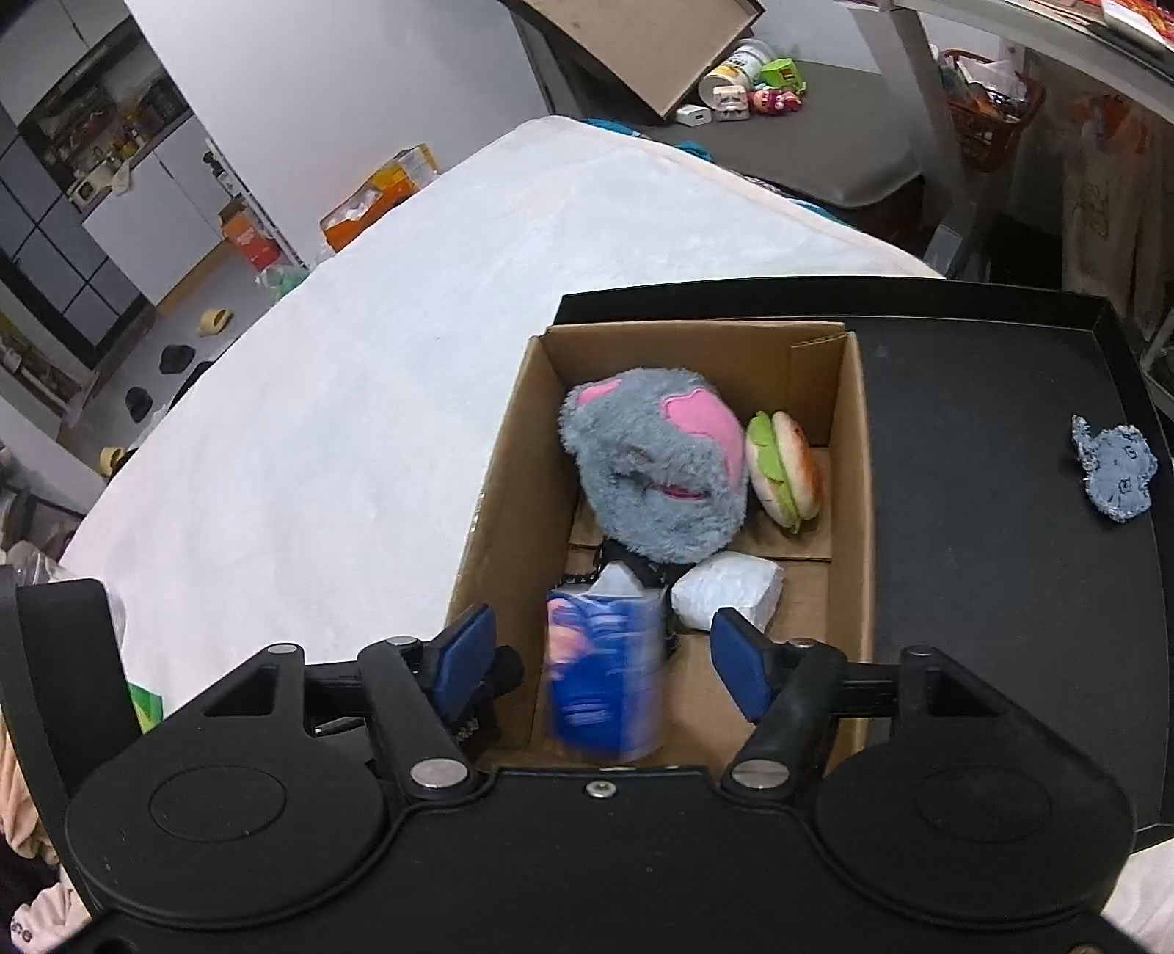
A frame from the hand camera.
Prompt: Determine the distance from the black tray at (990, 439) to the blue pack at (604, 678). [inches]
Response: 10.2

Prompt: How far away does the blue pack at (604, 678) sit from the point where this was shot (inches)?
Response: 8.8

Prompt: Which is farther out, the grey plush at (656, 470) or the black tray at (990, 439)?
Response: black tray

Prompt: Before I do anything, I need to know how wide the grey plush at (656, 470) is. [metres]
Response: 0.079

